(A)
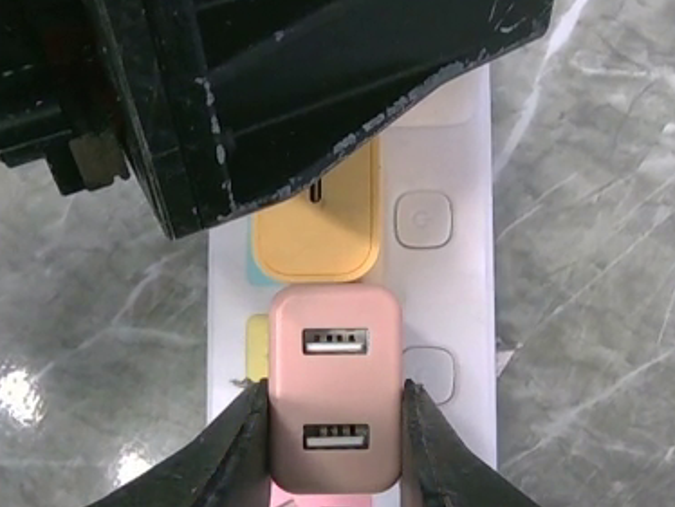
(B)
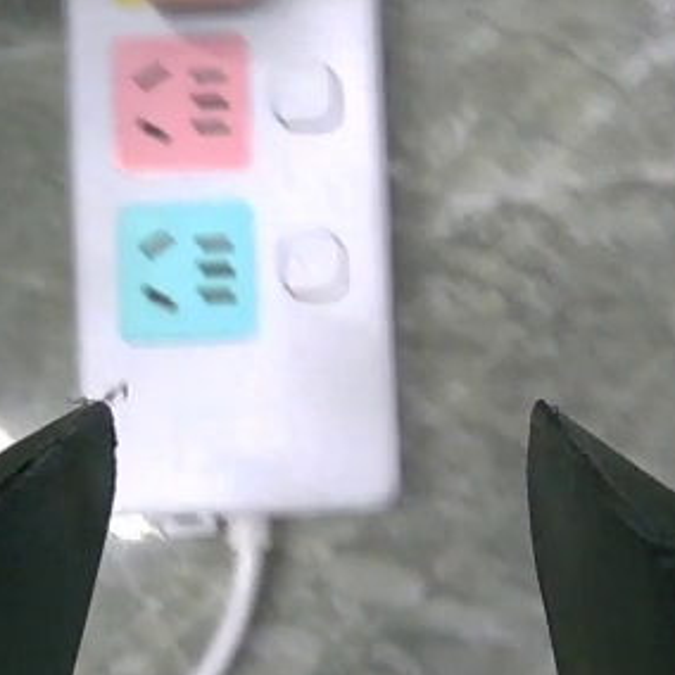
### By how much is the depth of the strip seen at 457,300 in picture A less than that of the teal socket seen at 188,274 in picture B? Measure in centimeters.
5.2 cm

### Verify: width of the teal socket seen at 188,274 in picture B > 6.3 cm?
no

